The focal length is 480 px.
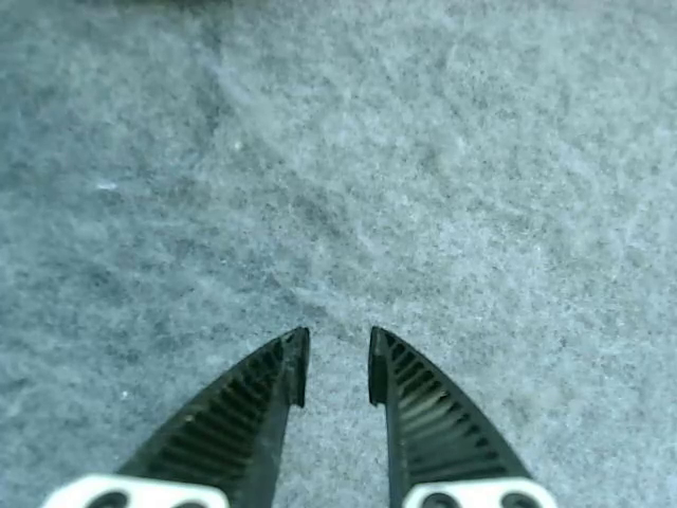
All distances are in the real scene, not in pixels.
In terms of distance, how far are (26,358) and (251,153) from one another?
3.12 inches

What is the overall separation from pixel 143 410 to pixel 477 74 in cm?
15.2

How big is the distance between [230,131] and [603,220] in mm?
137

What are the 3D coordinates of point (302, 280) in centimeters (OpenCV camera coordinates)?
(-1.4, 0.8, 14.1)

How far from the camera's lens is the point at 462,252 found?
0.519ft

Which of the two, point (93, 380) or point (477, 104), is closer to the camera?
point (93, 380)

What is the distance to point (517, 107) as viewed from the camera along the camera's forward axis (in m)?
0.175

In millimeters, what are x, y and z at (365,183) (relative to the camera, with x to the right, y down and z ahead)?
(5, -23, 152)

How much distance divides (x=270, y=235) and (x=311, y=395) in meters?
0.048

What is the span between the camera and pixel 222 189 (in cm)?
13.9

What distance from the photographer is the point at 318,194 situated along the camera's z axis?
0.147 meters

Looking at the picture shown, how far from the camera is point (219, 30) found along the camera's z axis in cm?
14.6

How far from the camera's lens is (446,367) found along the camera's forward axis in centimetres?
15.1

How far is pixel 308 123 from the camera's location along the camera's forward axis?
0.149 metres

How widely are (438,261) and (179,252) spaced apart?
7.9 cm

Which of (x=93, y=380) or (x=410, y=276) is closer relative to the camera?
(x=93, y=380)

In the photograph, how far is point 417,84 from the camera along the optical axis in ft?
0.537

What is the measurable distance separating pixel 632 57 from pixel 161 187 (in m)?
0.190

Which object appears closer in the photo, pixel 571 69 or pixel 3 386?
pixel 3 386

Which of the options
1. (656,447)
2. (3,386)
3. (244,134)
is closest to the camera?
(3,386)

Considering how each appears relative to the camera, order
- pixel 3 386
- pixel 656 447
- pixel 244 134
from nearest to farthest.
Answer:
1. pixel 3 386
2. pixel 244 134
3. pixel 656 447

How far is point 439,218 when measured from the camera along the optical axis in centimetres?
15.8

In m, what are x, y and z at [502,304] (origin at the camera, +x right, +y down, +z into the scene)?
(0.051, 0.017, 0.160)
